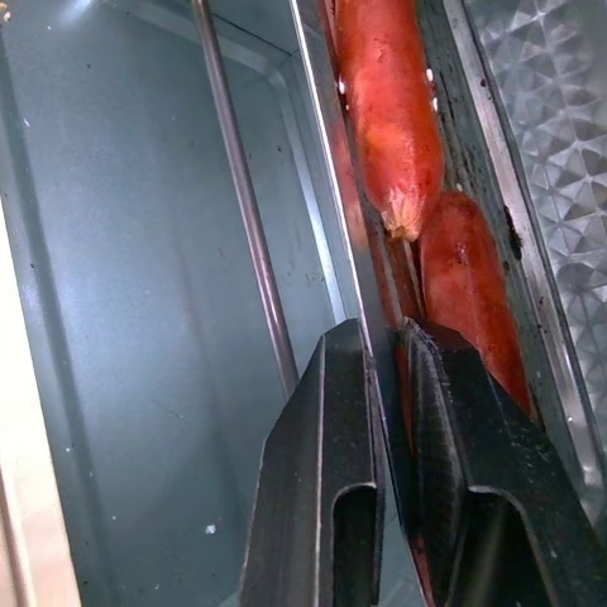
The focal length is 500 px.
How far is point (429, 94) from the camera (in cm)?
11.3
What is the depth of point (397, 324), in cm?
10.2
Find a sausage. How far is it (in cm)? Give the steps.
Location: (381, 56)
Endpoints: (353, 124), (432, 109)
Size in pixels = √((432 - 353)² + (124 - 109)²) = 80 px
True size ≈ 1.8 cm
Distance from the camera = focal length · true size / size in pixels = 500 · 1.8 / 80 = 11.2 cm
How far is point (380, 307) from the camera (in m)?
0.10
